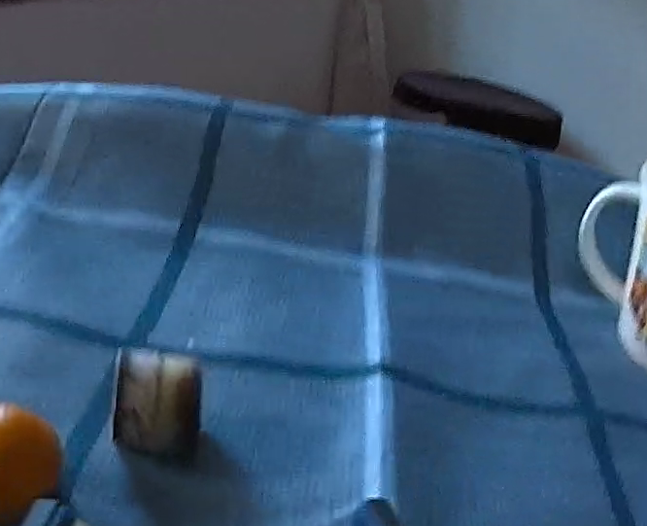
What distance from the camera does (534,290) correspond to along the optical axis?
33.8 cm

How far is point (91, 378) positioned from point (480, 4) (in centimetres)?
248.4

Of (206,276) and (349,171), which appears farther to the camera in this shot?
(349,171)

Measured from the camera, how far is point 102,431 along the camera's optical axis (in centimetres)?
19.5

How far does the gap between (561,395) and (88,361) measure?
0.211 metres

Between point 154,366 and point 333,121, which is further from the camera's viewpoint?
point 333,121

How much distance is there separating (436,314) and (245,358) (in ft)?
0.344

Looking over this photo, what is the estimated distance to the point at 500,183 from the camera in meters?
0.366

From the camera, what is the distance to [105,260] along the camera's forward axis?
0.296m

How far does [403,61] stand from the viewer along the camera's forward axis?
256.4cm

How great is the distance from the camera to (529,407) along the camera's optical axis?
9.61 inches

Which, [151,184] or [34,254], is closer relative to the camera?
[34,254]

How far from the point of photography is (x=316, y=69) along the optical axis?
92.55 inches

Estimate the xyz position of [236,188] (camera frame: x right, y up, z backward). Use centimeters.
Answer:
(-5.1, 4.6, -35.7)

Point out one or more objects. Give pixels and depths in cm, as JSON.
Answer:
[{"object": "orange", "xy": [2, 466], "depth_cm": 14.3}]

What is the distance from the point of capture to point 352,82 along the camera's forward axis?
7.955ft

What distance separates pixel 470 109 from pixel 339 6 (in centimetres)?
78.5

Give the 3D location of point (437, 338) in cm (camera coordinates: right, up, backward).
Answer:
(5.4, -3.4, -27.7)
